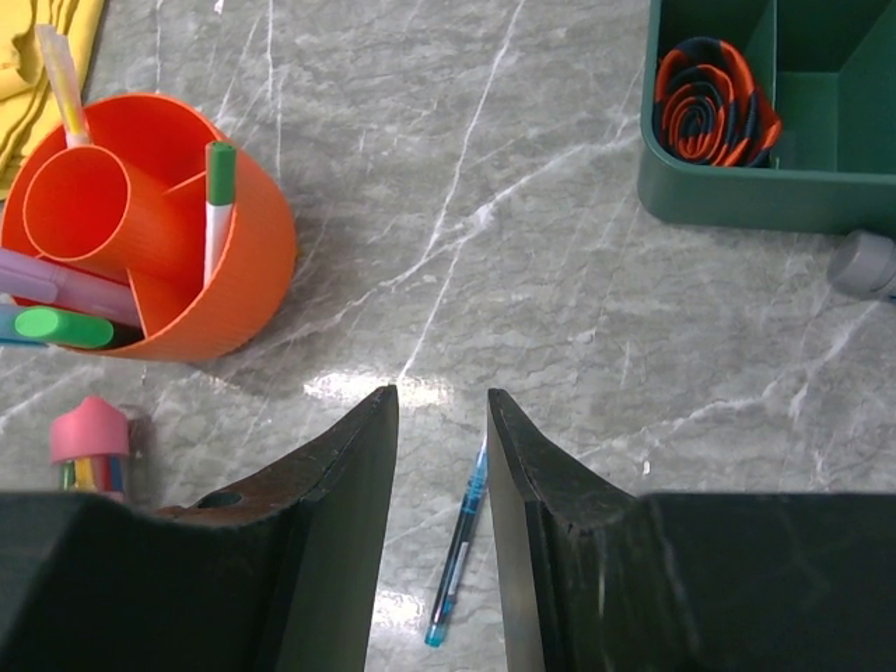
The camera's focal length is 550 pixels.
Prompt: Gripper fingertips — closer to the lilac stick @ (58, 287) or the blue pen @ (459, 562)?
Response: The blue pen

Prompt: Guess how far the green-capped marker @ (221, 195) is from the lens. No need to be exact.
Response: 279 millimetres

Prompt: Is the gripper more to the left than the green-capped marker @ (221, 195) is? Return a boolean.
Response: False

